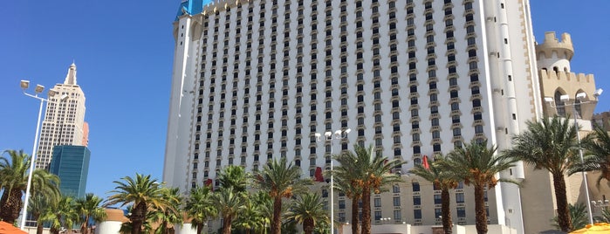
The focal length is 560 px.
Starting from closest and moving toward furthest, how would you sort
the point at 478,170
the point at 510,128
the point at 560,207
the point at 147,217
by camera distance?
the point at 560,207, the point at 478,170, the point at 147,217, the point at 510,128

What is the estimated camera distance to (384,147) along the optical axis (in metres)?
73.2

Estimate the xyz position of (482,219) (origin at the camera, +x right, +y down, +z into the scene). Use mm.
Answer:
(13320, 7710, 42094)

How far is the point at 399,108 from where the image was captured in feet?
242

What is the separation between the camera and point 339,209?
74.1m

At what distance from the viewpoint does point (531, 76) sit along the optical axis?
70.6m

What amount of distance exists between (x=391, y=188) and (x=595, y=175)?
25.5 metres

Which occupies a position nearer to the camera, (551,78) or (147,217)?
(147,217)

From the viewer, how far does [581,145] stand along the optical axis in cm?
3475

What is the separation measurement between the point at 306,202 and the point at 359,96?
2586 centimetres

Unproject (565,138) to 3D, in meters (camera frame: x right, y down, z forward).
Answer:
(16.96, 1.39, 36.50)

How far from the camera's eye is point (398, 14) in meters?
78.1

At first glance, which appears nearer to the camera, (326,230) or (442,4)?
(326,230)

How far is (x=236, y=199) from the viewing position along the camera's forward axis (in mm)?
55625

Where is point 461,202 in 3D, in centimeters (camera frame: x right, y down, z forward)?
(1845, 1005, 6612)

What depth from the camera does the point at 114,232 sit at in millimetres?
67000

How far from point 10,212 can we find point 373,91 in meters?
47.7

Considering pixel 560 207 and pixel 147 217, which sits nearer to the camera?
pixel 560 207

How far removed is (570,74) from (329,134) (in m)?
52.0

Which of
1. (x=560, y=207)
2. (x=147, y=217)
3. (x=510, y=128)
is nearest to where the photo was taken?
(x=560, y=207)

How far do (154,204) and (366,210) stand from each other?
1828 cm

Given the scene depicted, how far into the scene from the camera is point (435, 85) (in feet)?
237

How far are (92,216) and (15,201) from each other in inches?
1045
